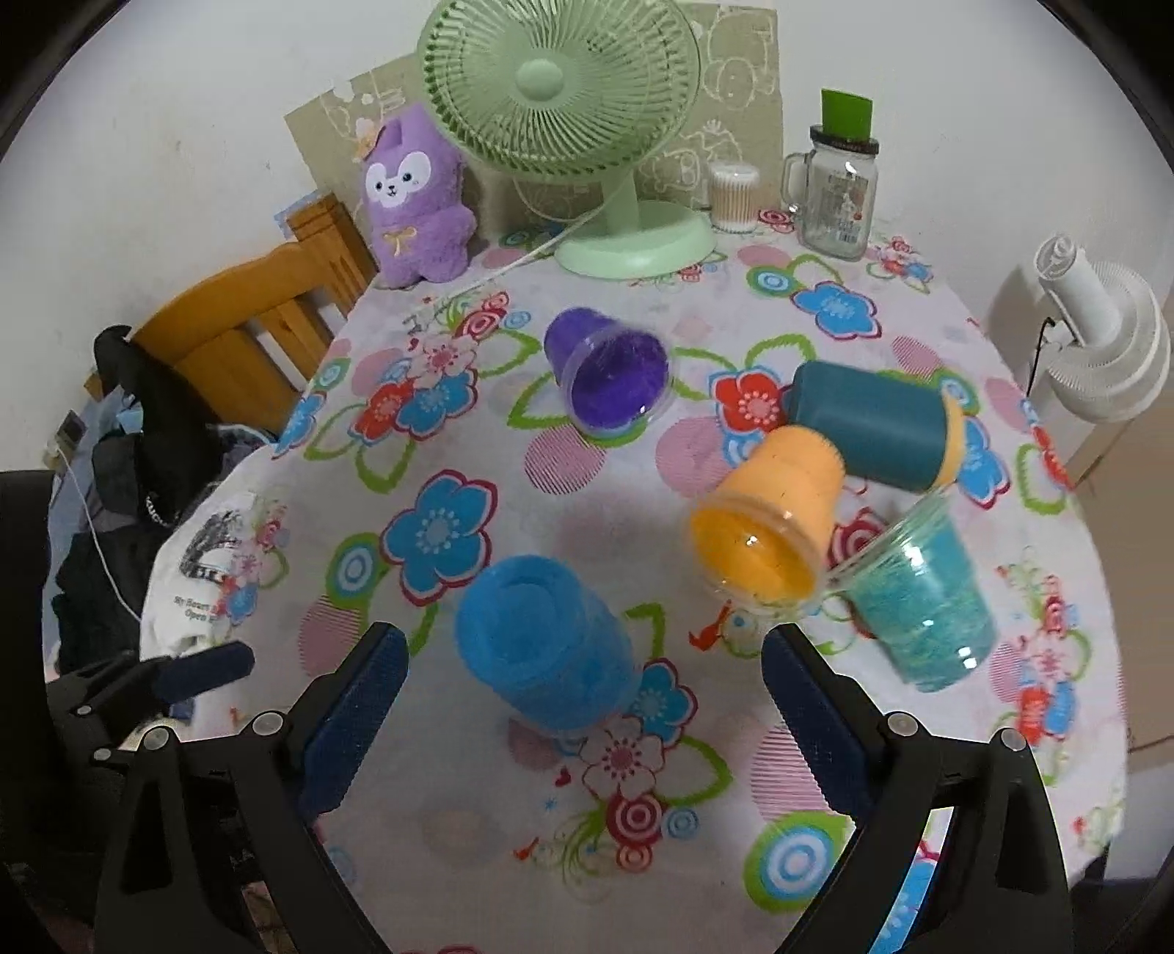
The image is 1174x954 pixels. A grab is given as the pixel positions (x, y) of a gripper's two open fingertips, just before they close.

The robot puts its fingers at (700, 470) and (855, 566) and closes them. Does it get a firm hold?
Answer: Yes

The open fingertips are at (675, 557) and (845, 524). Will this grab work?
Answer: No

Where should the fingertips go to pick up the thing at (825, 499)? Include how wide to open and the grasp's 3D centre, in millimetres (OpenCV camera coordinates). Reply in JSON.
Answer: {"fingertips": [[710, 468], [854, 528]], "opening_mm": 79, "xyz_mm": [96, -2, 204]}

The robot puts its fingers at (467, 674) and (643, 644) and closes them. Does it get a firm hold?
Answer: Yes

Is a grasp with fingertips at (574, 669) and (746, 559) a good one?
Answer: No

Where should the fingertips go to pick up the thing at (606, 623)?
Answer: [[490, 715], [611, 585]]

